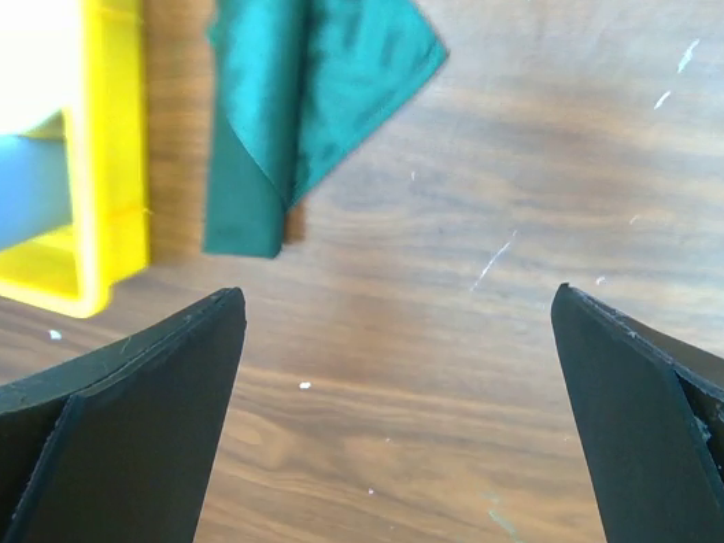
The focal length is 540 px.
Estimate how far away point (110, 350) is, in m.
0.098
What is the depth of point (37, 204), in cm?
35.3
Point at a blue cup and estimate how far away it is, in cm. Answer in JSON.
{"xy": [0, 209], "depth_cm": 32.4}
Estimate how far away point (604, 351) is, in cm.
11.3
